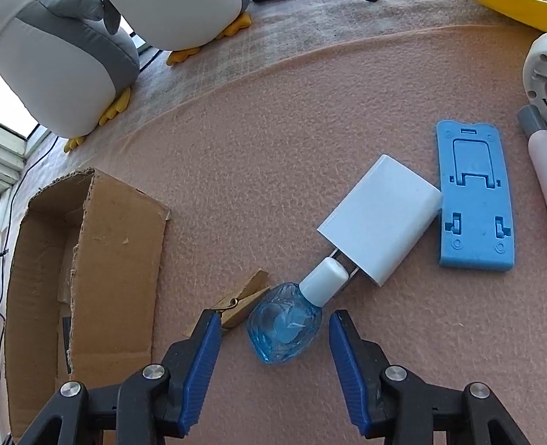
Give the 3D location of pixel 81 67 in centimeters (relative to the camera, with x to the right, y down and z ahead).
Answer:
(-21.3, -17.8, 23.9)

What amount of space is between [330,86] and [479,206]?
4.60 inches

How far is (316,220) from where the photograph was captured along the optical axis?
5.76 inches

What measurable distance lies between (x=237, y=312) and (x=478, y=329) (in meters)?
0.114

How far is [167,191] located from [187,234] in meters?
0.043

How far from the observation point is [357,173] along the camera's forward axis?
0.145 m

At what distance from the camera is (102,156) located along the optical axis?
274 millimetres

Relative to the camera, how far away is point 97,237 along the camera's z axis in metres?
0.133

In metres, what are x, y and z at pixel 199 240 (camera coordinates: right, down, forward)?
(-0.045, 0.011, 0.175)

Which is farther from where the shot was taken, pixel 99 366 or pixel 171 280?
pixel 171 280

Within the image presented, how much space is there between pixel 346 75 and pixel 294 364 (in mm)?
174

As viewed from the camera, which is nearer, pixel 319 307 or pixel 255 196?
pixel 319 307

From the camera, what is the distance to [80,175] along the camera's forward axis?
0.493 feet

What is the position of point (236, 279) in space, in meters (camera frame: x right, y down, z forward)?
(-0.020, 0.031, 0.155)

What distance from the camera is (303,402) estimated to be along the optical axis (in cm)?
11.8

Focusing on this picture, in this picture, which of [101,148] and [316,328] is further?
[101,148]

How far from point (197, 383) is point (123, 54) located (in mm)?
341

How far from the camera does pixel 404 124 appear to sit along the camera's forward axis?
142mm

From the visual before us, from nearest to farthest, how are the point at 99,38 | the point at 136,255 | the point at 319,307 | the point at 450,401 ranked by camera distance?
the point at 450,401 < the point at 319,307 < the point at 136,255 < the point at 99,38

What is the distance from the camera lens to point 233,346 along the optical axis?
0.468 ft

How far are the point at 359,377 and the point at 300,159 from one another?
120mm

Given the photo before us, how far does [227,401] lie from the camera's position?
13.3cm

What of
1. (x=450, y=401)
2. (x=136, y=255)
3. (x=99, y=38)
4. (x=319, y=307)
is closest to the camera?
(x=450, y=401)
